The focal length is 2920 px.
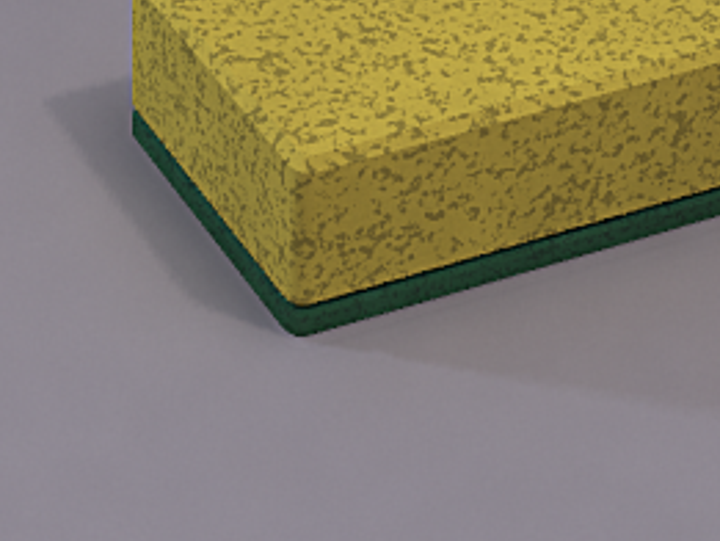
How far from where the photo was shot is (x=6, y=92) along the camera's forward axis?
554mm

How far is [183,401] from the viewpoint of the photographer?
485 mm

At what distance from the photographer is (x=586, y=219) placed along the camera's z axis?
515 mm

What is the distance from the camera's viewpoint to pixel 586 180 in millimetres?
509

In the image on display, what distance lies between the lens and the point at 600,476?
476 millimetres
